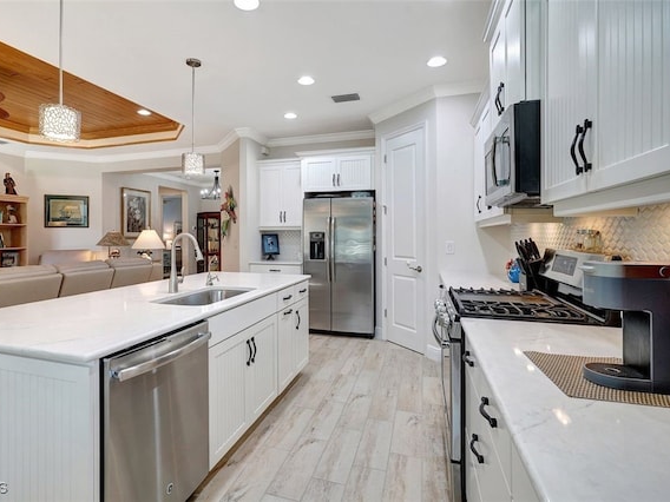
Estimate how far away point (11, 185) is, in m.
5.574
